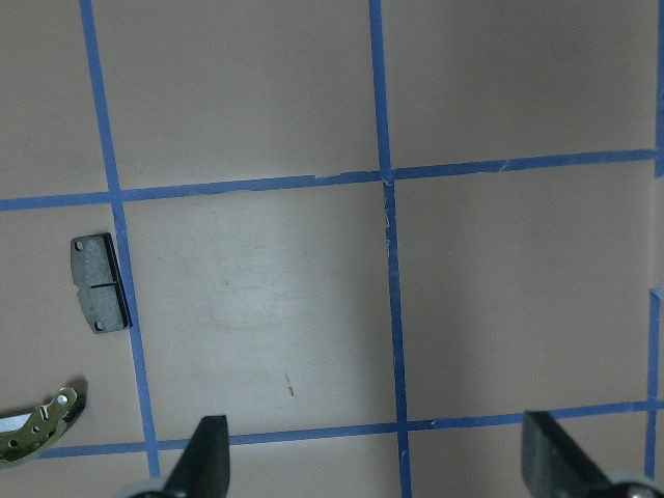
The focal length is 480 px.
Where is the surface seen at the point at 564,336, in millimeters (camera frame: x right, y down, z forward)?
(216, 81, 452)

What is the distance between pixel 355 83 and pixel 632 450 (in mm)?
441

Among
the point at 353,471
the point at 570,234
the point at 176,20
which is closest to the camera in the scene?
the point at 176,20

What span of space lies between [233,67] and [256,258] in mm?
167

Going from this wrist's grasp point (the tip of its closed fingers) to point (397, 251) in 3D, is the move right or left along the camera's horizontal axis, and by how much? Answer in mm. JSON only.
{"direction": "right", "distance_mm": 45}

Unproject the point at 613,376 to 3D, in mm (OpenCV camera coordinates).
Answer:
(266, 119, 458)

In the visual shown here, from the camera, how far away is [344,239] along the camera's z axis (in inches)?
17.16

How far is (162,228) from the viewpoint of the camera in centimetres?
43.2

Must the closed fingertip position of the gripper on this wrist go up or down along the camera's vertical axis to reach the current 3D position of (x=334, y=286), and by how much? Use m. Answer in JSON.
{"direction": "up", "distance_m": 0.024}

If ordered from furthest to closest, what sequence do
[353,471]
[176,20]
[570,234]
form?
1. [353,471]
2. [570,234]
3. [176,20]

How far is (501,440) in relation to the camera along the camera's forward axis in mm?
468

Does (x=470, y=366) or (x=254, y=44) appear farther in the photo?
(x=470, y=366)

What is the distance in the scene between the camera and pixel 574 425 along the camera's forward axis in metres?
0.466

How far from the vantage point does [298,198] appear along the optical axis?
0.430 meters

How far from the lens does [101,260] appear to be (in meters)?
0.426

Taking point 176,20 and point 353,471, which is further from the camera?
point 353,471

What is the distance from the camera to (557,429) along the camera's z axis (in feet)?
0.430

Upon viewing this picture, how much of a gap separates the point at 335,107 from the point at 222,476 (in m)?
0.340

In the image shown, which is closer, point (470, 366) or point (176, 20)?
point (176, 20)

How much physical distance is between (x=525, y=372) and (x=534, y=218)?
14.7 cm

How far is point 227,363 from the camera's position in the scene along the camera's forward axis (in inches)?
17.83

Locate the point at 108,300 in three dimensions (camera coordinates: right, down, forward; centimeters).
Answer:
(-20.3, 4.4, 43.1)

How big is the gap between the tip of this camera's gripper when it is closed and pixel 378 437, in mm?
331

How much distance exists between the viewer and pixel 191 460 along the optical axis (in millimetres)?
118

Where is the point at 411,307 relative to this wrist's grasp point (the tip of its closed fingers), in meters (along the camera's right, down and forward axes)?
(0.059, -0.005, 0.286)

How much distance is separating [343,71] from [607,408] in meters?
0.402

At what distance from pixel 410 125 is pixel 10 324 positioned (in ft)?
1.338
